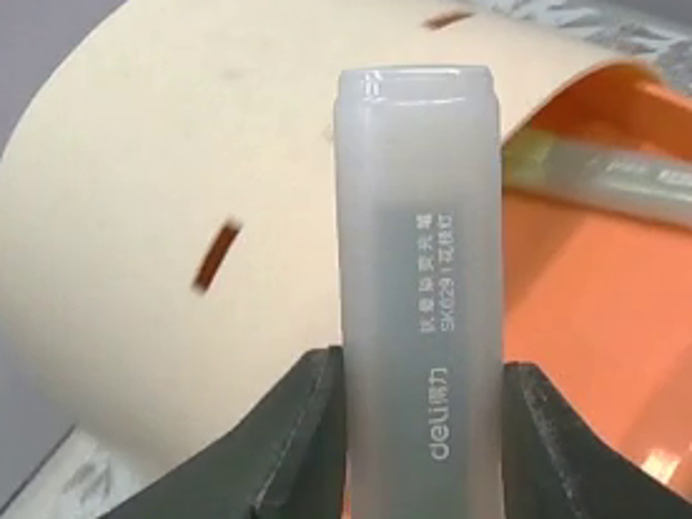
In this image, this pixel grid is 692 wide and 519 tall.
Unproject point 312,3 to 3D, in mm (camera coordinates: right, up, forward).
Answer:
(-11, 89, 344)

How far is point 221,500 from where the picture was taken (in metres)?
0.090

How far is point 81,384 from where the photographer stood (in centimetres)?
34.8

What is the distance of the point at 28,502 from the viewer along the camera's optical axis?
550mm

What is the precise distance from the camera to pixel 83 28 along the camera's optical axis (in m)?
0.485

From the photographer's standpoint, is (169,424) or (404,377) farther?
(169,424)

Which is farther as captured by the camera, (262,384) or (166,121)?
(166,121)

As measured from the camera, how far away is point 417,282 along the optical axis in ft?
0.489

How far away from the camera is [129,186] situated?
31.9 cm

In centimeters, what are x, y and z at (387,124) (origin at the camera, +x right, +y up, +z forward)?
(0.6, 2.0, 14.6)

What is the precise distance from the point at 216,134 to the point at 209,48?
0.039 m

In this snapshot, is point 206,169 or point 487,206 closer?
point 487,206

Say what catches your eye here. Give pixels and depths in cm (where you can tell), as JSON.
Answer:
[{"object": "drawer", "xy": [653, 299], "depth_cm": 32.2}, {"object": "blue highlighter", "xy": [412, 229], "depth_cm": 14.8}, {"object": "clear highlighter", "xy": [633, 176]}]

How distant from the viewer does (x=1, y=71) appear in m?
0.457

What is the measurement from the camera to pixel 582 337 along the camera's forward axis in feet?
1.052

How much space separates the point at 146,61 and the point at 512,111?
130 mm

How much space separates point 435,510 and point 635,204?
21.1 cm
